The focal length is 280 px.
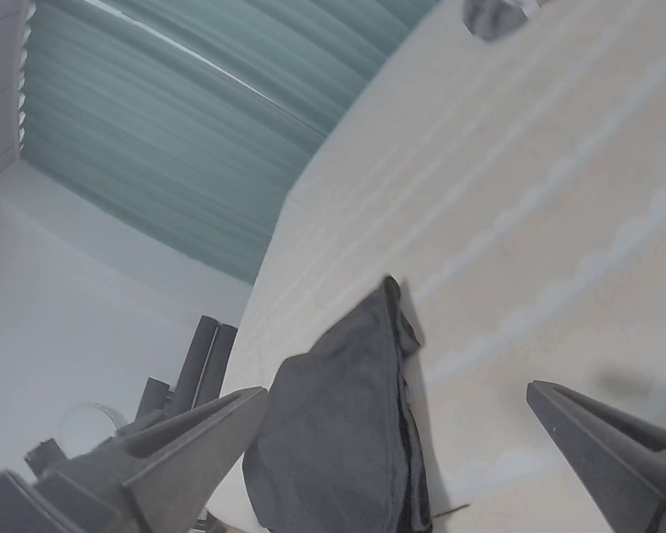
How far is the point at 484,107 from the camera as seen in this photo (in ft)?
0.839

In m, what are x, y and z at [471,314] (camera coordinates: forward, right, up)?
(0.179, 0.095, -0.034)

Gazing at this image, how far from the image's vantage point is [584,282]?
0.377 feet

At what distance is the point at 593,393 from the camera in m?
0.092

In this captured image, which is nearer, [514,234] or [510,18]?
[514,234]

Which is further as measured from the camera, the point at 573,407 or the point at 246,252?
the point at 246,252

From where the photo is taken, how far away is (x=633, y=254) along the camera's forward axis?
0.093 metres

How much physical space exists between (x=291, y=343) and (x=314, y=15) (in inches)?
61.35

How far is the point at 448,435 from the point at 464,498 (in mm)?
40

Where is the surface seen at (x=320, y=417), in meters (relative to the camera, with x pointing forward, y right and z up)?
(0.258, -0.016, -0.144)

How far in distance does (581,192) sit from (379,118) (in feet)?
1.960

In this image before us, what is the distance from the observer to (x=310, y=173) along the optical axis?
4.035ft

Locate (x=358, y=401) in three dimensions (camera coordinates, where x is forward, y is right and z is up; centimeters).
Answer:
(22.2, 1.8, -11.1)

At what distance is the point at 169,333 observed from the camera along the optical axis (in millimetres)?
2436

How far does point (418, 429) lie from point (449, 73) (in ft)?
1.633

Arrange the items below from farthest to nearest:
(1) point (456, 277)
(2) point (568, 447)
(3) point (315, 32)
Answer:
(3) point (315, 32) > (1) point (456, 277) > (2) point (568, 447)

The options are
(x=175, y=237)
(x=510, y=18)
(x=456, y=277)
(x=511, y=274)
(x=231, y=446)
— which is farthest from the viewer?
(x=175, y=237)

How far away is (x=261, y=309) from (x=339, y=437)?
0.602 m

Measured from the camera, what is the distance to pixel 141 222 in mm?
2299

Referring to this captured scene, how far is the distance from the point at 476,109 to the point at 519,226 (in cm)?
18.7

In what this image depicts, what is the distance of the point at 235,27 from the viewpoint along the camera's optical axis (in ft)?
3.995

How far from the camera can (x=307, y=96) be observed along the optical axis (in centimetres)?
147.8

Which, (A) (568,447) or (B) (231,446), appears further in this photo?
(B) (231,446)
